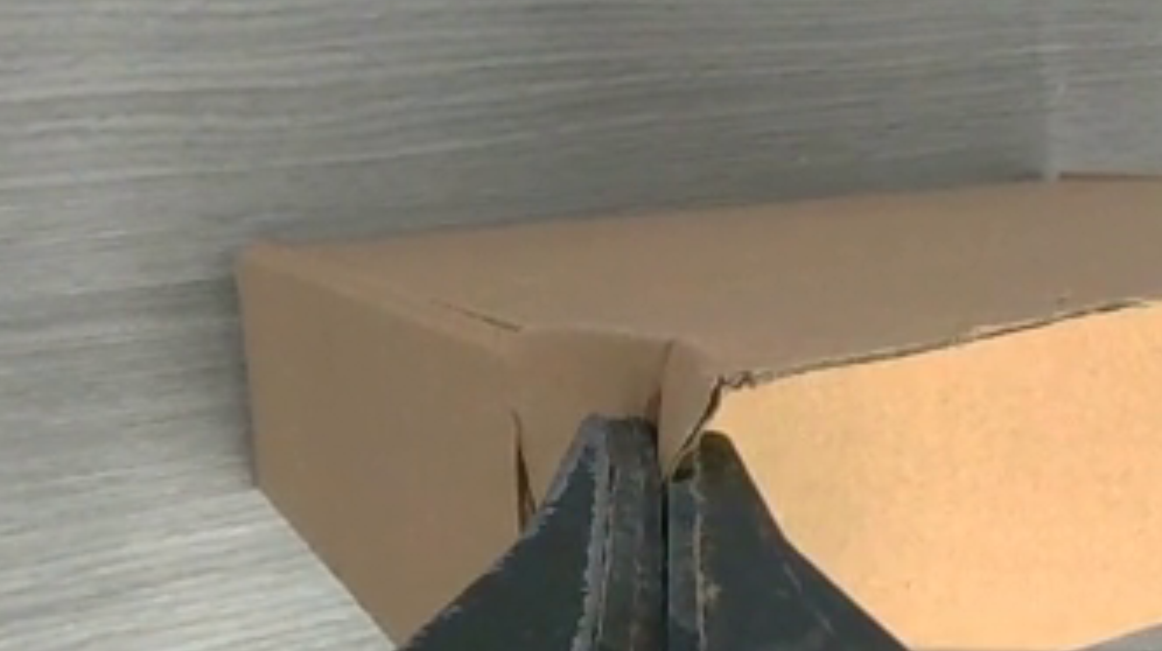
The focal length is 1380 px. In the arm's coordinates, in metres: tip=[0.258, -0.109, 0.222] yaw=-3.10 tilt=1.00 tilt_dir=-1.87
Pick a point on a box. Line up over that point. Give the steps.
Box: pixel (1055, 414)
Where the gripper would land: (526, 426)
Gap right in the image ≈ 0.074 m
Gap up in the image ≈ 0.001 m
Image right, in the arm's axes = (cos(yaw), sin(yaw)) = (cos(-3.10), sin(-3.10)) = (-0.999, -0.042)
Image up, in the arm's axes = (-sin(yaw), cos(yaw)) = (0.042, -0.999)
Move = gap right · image right + gap up · image up = 0.074 · (-0.999, -0.042) + 0.001 · (0.042, -0.999) = (-0.074, -0.004) m
New position = tip + move = (0.258, -0.109) + (-0.074, -0.004) = (0.184, -0.113) m
Length of the move = √((-0.074)² + (-0.004)²) = 0.074 m
Lined up to begin with (within 0.02 m)? 0.074 ≥ 0.02, so no
